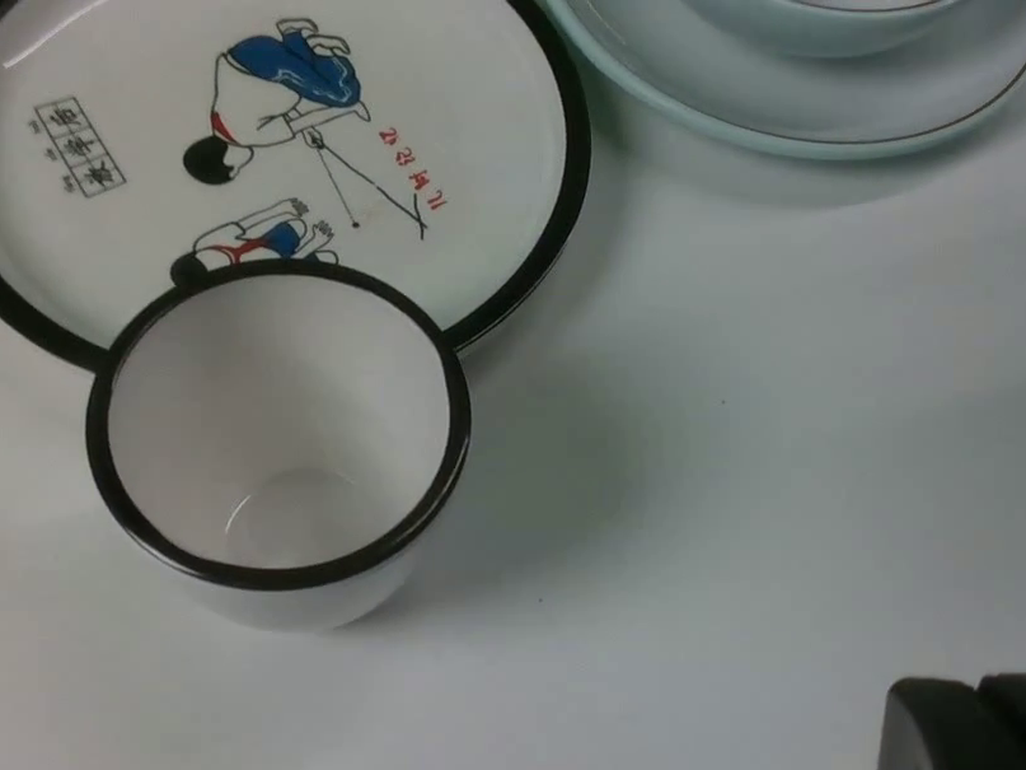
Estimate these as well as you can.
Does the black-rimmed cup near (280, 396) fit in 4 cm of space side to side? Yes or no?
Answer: no
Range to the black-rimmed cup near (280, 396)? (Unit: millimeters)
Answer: around 277 mm
